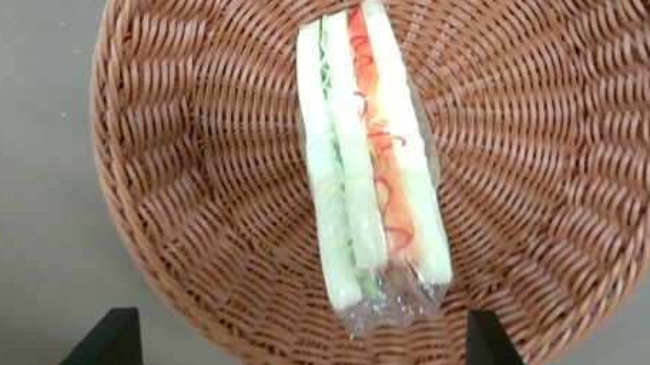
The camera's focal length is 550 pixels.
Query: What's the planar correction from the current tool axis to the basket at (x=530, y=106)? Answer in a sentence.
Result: Shift 0.111 m right and 0.048 m up.
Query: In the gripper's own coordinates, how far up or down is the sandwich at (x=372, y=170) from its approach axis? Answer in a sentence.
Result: It's 0.031 m up.
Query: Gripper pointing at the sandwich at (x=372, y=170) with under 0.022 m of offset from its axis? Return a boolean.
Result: False
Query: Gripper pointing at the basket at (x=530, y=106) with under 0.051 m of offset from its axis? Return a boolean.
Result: False
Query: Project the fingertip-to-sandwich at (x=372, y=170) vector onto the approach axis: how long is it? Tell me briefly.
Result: About 0.063 m.
